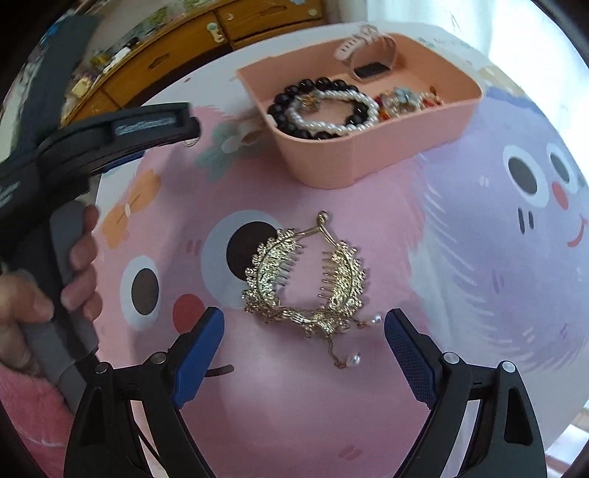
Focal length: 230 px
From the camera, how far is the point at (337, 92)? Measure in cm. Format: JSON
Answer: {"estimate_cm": 16.5}
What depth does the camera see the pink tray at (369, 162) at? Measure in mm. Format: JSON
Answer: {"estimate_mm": 129}
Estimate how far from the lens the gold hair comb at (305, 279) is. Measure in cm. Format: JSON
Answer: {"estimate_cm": 14.0}
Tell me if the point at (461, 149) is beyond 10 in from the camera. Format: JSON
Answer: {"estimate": false}
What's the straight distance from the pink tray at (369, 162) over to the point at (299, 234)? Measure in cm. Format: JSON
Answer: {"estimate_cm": 6.5}
